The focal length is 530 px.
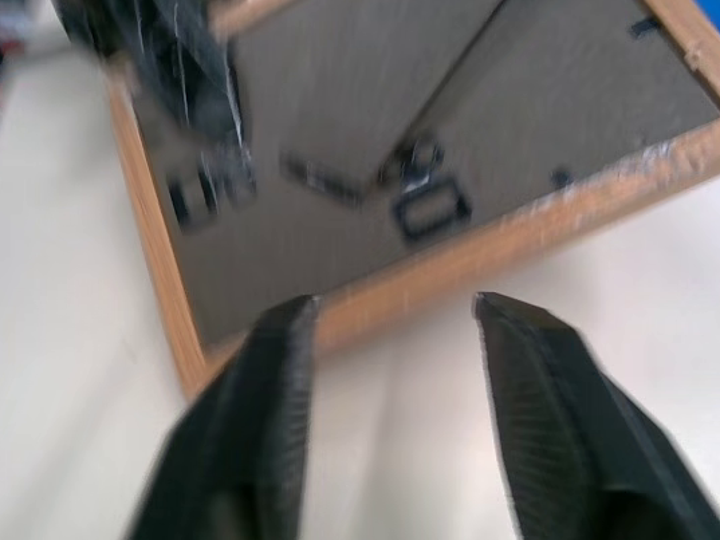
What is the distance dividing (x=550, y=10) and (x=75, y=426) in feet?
0.655

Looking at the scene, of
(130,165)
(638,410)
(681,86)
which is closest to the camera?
(638,410)

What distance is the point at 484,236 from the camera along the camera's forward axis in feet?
0.456

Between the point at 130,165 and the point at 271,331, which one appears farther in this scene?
the point at 130,165

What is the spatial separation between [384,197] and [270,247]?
0.125ft

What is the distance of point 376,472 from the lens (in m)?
0.148

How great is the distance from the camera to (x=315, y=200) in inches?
6.32

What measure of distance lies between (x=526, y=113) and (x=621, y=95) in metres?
0.025

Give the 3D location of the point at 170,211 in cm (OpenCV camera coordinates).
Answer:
(-6.4, -2.0, 17.8)

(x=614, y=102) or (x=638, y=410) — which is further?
(x=614, y=102)

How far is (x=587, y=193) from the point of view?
0.134 metres

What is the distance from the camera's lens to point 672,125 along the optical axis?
0.436ft

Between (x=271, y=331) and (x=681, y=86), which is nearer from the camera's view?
(x=271, y=331)

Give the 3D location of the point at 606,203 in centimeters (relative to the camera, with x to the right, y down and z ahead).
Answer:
(6.2, -1.7, 13.1)

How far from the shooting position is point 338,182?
159 mm

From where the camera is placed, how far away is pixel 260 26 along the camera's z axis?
187mm

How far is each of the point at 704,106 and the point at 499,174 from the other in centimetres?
5.3

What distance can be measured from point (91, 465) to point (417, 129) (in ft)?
0.478

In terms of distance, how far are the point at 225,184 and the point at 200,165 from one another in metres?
0.013

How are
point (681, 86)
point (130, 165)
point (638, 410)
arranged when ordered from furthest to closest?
1. point (130, 165)
2. point (681, 86)
3. point (638, 410)

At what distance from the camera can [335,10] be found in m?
0.180

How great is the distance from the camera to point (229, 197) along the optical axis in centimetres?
17.2

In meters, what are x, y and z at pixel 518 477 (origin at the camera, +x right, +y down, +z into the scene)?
(0.023, 0.031, 0.079)
